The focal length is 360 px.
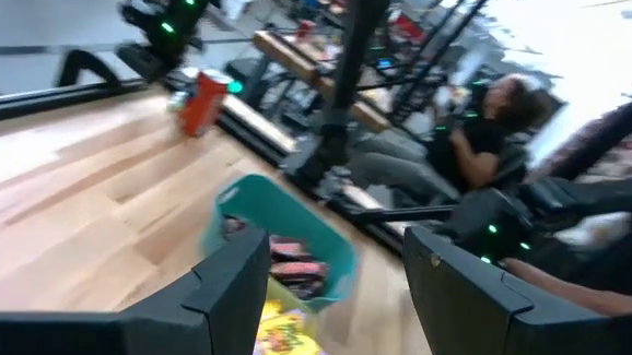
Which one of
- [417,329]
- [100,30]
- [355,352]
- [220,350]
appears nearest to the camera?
[220,350]

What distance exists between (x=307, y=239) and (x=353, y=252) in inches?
2.90

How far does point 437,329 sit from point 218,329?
0.053 metres

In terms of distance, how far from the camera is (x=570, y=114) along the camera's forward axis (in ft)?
14.530

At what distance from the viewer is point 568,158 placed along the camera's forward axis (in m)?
0.634

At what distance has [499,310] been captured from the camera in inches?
2.45

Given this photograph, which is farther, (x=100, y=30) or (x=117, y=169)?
(x=100, y=30)

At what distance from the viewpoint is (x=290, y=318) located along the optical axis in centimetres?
38.1

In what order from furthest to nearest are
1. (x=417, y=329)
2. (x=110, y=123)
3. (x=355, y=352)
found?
1. (x=417, y=329)
2. (x=110, y=123)
3. (x=355, y=352)

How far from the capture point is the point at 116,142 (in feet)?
1.753

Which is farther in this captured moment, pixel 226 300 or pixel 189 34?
pixel 189 34

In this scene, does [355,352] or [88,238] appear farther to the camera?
[355,352]

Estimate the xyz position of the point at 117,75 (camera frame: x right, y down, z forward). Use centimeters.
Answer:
(-34.4, -17.6, 60.5)

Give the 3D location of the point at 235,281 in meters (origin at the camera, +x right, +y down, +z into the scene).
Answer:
(-0.016, 0.021, 0.069)

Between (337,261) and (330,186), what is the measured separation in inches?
10.40

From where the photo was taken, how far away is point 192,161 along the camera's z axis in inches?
24.07

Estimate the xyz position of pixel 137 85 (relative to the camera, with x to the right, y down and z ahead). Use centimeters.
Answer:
(-33.8, -17.4, 66.2)

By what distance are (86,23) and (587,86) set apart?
17.152 ft

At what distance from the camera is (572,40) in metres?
4.216

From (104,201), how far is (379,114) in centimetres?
159.1

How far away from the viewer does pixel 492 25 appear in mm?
4476

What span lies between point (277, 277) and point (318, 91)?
1.388 m

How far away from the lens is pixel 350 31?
1.927ft
